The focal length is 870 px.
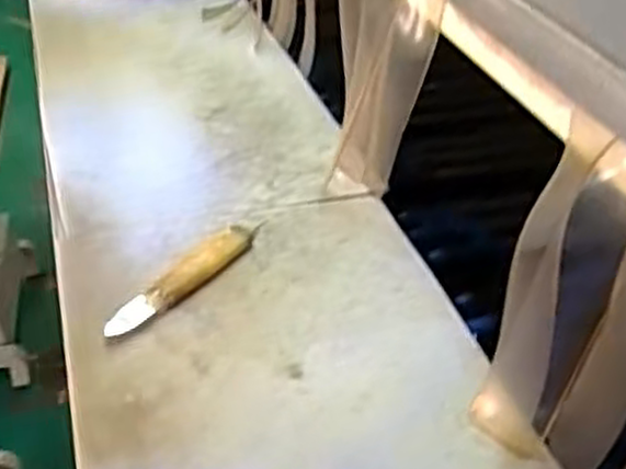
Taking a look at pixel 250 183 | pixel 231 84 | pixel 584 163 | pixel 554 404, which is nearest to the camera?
pixel 584 163

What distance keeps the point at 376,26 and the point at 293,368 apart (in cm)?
33.2

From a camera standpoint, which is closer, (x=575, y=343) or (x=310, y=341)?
(x=575, y=343)

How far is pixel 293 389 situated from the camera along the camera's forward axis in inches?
24.09

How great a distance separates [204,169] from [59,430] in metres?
0.913

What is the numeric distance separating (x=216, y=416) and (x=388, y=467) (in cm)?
12.1

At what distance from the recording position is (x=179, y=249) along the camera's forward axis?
0.737 m

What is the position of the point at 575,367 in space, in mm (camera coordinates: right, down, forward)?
(163, 83, 545)

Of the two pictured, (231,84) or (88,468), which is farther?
(231,84)

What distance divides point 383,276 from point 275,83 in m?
0.373

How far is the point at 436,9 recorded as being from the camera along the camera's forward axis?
668 mm

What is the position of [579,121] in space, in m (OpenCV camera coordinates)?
(0.154, -0.066, 0.508)

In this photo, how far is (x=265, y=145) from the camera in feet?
2.957

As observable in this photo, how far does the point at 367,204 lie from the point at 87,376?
1.063ft

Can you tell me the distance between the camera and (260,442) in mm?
571

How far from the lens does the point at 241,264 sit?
72.2cm

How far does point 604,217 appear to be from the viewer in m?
0.511

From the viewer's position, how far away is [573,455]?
1.977 feet

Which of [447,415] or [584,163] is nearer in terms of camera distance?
[584,163]

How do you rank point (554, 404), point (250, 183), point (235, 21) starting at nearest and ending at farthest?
1. point (554, 404)
2. point (250, 183)
3. point (235, 21)

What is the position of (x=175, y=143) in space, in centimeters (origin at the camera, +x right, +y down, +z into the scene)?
(-14.4, -9.6, 91.2)

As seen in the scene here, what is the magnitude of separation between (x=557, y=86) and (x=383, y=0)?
11.35 inches

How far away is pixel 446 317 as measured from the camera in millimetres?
678
